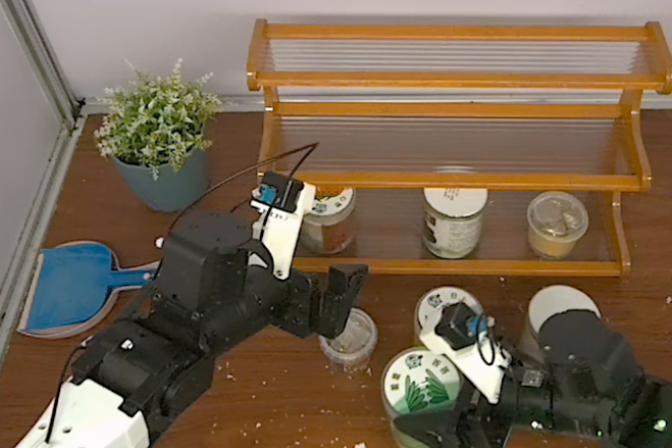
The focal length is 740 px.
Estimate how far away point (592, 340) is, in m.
0.589
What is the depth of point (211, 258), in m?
0.563
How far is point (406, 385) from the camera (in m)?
0.742
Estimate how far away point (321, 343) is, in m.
0.896
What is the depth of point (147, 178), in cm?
99.3
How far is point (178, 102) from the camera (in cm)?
98.8
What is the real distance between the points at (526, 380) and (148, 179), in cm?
57.6
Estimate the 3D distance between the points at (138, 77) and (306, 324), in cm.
51.9
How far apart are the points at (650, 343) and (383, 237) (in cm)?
38.2
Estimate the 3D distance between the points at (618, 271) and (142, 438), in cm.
68.6
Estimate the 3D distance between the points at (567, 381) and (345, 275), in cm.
21.4
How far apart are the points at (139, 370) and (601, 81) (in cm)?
58.5
